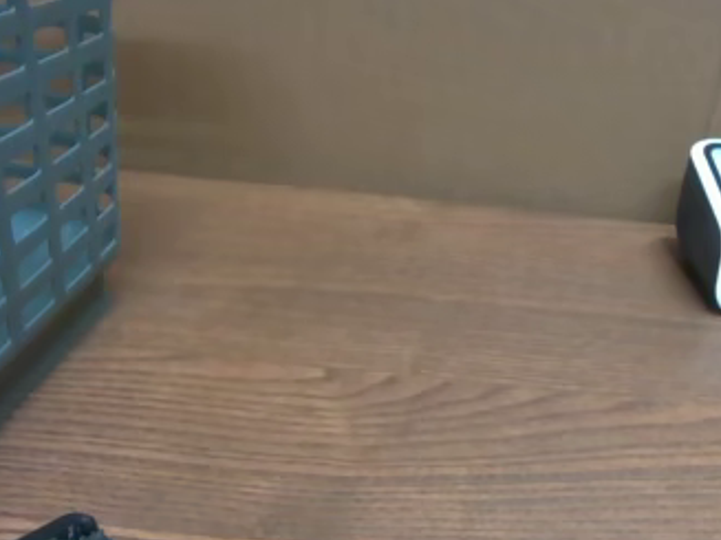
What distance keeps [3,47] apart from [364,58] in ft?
1.070

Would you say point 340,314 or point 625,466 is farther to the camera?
point 340,314

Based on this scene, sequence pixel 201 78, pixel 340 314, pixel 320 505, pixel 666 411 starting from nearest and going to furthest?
pixel 320 505, pixel 666 411, pixel 340 314, pixel 201 78

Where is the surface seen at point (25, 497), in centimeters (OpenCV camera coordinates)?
(-14.1, 9.8, 33.2)

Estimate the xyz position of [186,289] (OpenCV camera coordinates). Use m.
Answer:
(-0.109, 0.013, 0.490)

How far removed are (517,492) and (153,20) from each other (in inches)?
19.32

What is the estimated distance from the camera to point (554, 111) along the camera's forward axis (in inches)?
22.86

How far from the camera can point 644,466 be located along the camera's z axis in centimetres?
33.5

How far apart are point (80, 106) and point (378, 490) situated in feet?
0.793

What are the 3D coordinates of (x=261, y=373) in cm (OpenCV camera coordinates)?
(-5.2, 5.7, 40.8)

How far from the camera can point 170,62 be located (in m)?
0.639

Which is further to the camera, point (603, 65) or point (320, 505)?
point (603, 65)

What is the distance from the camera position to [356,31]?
59.2cm

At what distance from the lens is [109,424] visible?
37.4cm

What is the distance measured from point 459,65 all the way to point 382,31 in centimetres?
6.6

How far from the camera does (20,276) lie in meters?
0.363

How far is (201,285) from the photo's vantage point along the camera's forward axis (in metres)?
0.496

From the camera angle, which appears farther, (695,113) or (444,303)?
(695,113)

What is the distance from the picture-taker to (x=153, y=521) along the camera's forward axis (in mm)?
318

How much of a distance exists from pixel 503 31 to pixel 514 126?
0.076 metres

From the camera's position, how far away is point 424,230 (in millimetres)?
572

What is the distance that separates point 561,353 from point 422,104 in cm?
27.1

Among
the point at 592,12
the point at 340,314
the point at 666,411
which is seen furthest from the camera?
the point at 592,12
